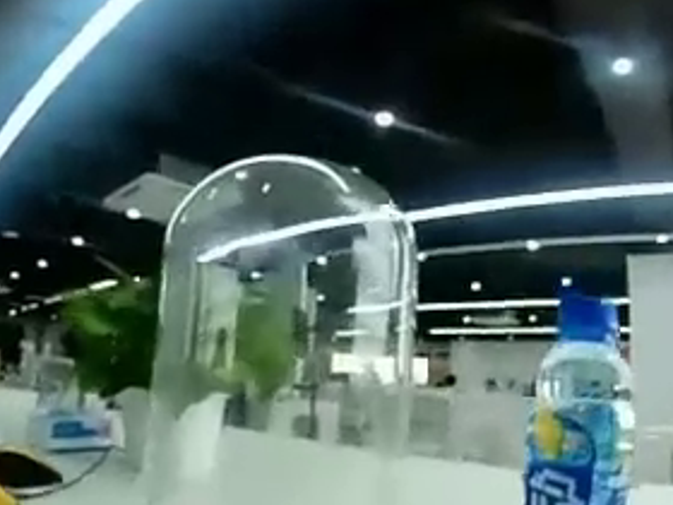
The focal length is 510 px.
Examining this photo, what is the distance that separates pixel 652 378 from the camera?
152.97 inches

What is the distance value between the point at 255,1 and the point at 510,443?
246.0 centimetres

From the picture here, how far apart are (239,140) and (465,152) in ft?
5.55

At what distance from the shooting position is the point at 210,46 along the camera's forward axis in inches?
112.52

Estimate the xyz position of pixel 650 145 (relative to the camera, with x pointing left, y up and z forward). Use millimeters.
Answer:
(-2373, 943, 3293)

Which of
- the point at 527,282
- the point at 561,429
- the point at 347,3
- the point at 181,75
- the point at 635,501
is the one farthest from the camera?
the point at 527,282

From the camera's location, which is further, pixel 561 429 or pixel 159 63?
pixel 159 63

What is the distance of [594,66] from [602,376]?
316.4 centimetres

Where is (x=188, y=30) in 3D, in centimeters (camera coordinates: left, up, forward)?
(79.1, 135.0, 271.8)

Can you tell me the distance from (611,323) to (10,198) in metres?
5.13

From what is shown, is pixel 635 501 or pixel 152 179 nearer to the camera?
pixel 635 501

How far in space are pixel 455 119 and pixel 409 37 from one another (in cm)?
81.0

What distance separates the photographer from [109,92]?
314.9 centimetres

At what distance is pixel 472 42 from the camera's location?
276.1 cm

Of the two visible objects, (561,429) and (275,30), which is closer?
(561,429)

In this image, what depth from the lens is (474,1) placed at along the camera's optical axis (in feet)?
8.12

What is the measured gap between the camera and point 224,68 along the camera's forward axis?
10.005ft

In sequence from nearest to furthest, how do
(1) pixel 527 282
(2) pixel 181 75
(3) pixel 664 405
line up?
(2) pixel 181 75 < (3) pixel 664 405 < (1) pixel 527 282

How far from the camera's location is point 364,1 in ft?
8.38

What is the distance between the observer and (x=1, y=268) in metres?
4.41

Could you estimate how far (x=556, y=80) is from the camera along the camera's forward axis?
2.94m

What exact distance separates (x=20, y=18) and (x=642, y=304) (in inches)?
207.16

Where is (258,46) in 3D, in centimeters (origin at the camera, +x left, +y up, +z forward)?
(41.7, 126.2, 288.9)
